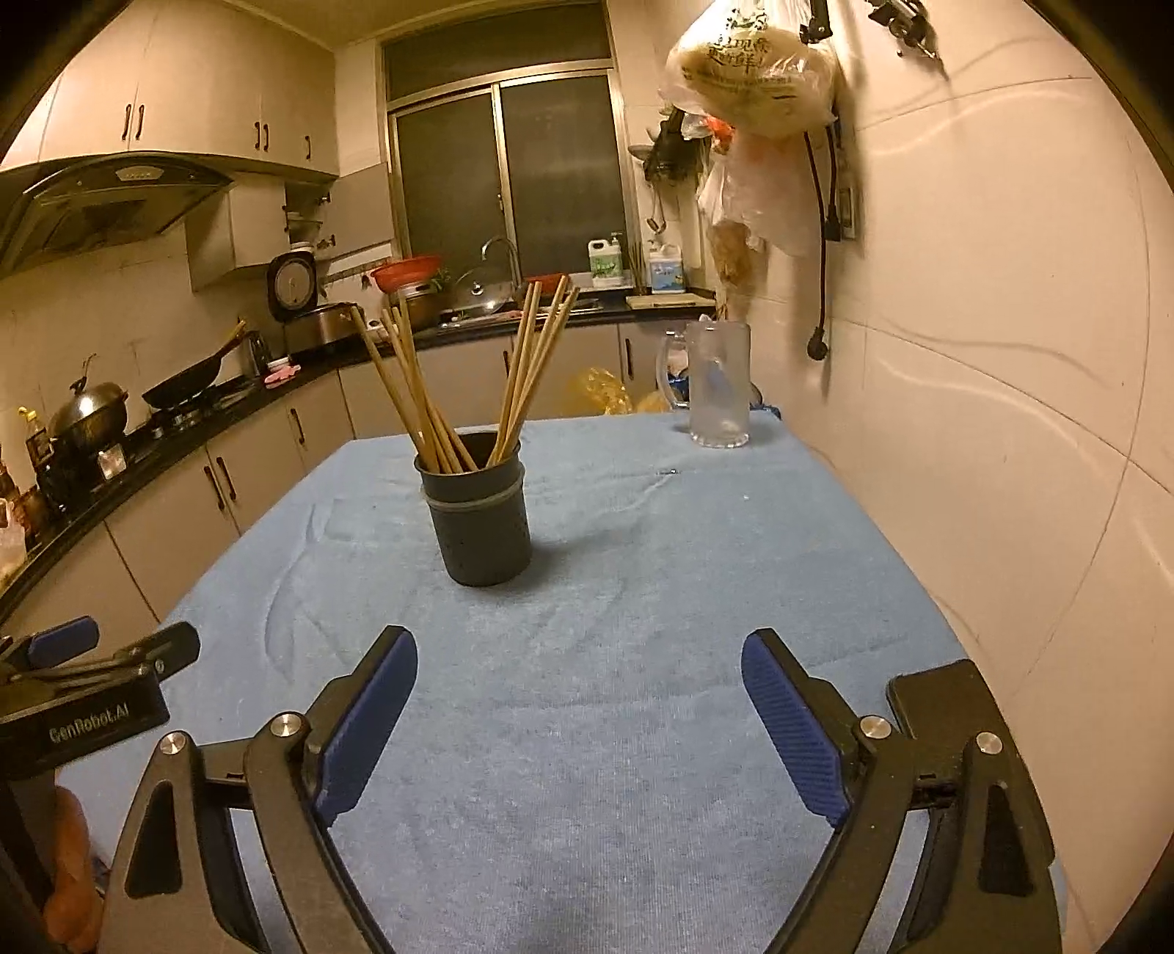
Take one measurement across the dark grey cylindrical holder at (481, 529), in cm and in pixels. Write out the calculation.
True size ≈ 7.2 cm
Opposite edges: (433, 523), (527, 513)
Size in pixels = √((527 − 433)² + (523 − 513)²) = 95 px
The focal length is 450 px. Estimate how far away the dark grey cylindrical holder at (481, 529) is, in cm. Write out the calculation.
Distance = focal length × true size ÷ size in pixels = 450 × 7.2 ÷ 95 = 34.1 cm
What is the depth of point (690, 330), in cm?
50.2
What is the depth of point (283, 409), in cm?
122.5
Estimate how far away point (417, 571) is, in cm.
37.2
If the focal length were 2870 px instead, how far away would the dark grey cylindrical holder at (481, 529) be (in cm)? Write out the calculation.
Distance = focal length × true size ÷ size in pixels = 2870 × 7.2 ÷ 95 = 217.5 cm
